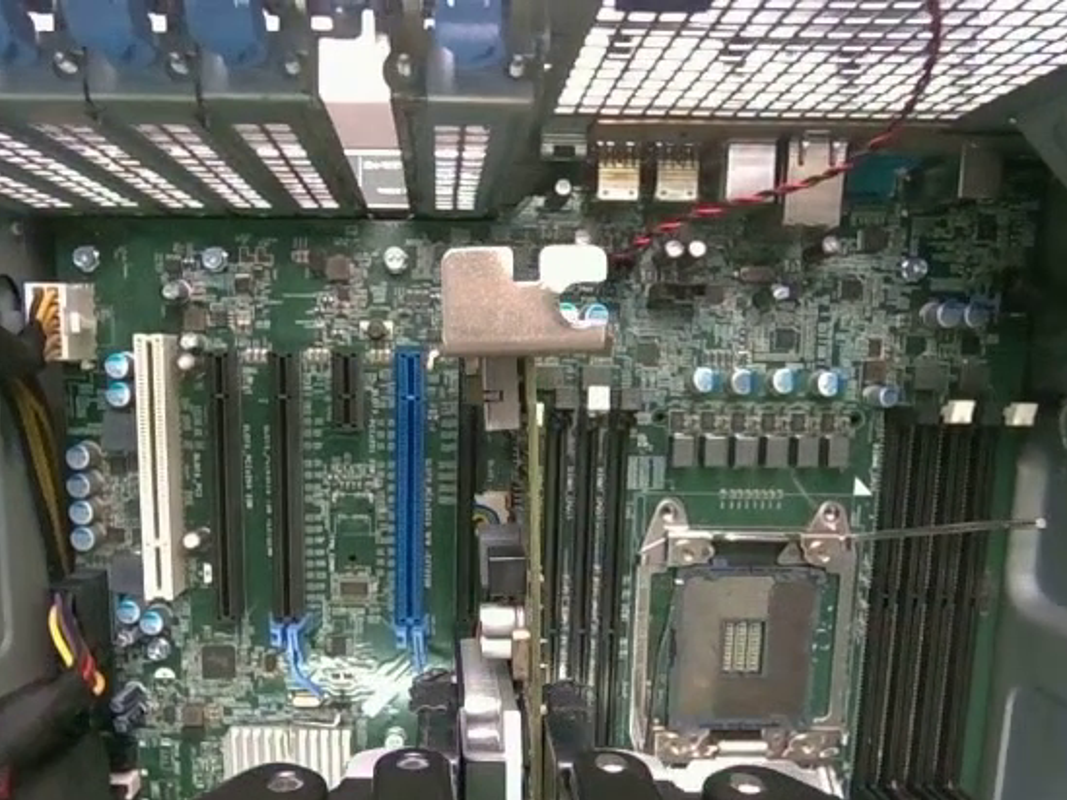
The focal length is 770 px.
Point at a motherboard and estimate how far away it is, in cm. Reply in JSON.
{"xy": [309, 490], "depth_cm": 25.7}
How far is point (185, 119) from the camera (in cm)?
14.8
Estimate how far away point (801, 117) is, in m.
0.206
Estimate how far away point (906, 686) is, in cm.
26.7
